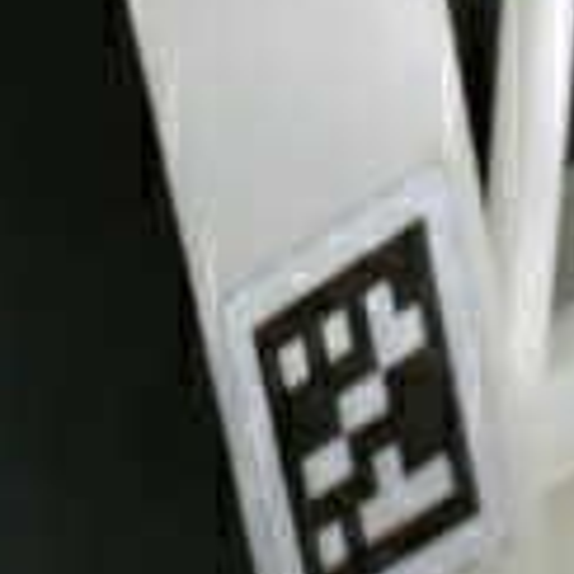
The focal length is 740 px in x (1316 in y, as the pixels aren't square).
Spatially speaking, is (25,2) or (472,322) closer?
(472,322)

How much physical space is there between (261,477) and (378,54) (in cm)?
2.9

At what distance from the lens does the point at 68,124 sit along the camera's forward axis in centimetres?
17.3

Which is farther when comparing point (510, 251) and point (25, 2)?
point (25, 2)

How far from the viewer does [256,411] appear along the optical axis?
0.270 feet

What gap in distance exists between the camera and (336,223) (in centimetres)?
8.0

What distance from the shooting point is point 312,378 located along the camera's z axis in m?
0.08

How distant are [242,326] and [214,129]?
0.49 inches

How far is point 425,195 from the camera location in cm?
8.0

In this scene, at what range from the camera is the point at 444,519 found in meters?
0.08

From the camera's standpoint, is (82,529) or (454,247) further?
(82,529)

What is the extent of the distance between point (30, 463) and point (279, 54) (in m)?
0.13

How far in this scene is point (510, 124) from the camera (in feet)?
0.29

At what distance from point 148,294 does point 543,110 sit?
0.364 ft

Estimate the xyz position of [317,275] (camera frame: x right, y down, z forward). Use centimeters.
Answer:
(0.3, -0.1, 8.1)

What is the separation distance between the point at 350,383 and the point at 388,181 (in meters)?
0.01

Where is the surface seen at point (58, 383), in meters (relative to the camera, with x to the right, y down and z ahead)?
(-0.056, 0.013, 0.180)

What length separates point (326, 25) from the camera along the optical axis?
0.256 feet

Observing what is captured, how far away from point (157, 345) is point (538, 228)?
0.11 m

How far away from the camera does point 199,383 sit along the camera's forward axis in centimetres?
18.0

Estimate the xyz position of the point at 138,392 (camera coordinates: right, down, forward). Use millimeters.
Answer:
(-36, 15, 180)
